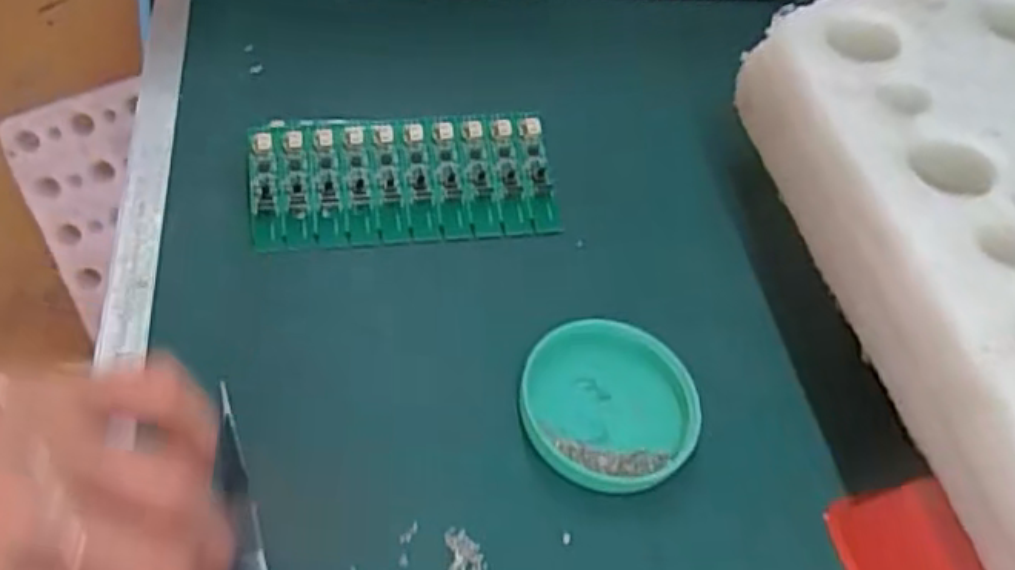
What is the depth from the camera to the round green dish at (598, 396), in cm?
34.0
